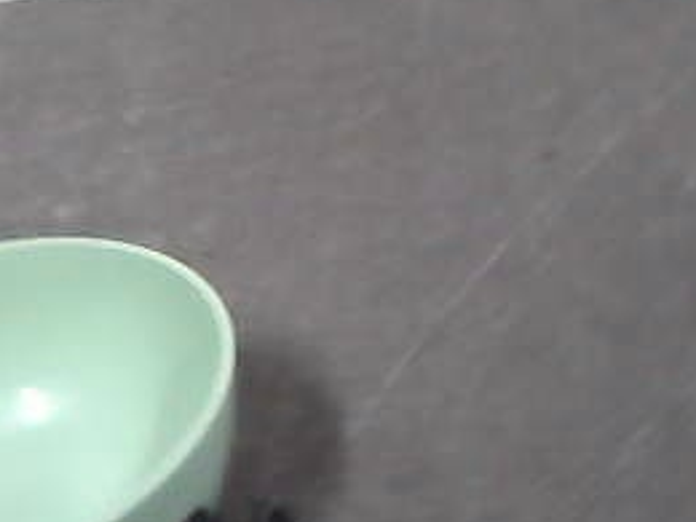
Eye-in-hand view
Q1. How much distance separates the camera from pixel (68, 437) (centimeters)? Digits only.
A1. 34.9

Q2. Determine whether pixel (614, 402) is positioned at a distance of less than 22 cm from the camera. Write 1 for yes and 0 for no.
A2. 0

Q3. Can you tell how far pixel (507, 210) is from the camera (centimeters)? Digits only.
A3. 42.6

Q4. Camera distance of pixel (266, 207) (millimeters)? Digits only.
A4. 451

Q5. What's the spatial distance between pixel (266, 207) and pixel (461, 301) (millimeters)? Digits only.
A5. 100

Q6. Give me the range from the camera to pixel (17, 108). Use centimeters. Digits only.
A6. 56.5

